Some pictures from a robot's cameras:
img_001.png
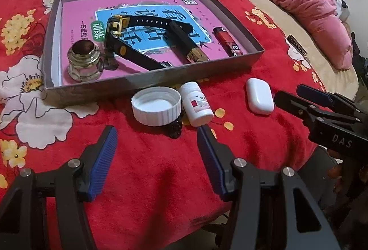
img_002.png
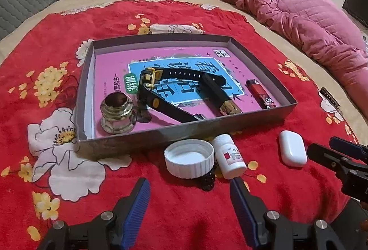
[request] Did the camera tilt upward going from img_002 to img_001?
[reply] No.
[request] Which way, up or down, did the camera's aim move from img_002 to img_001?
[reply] Down.
